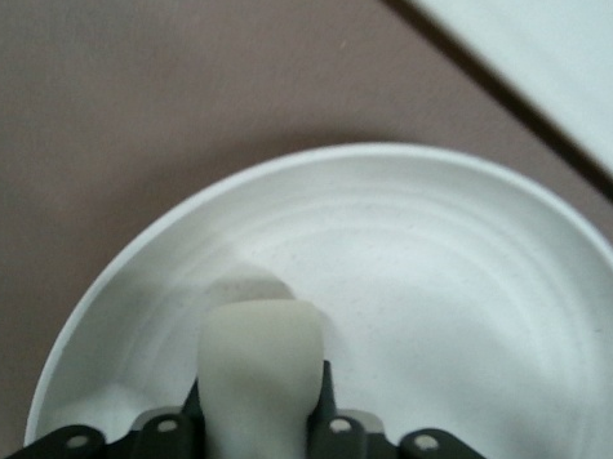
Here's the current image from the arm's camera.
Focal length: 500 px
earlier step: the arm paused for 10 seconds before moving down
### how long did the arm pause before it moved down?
it paused for 10 seconds.

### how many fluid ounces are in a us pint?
there are 16 us fluid ounces in a us pint.

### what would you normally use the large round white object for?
holding or serving food

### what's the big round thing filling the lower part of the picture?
a white plate or shallow dish

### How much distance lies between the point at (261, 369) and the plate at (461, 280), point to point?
75 mm

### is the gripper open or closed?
can't tell from this view

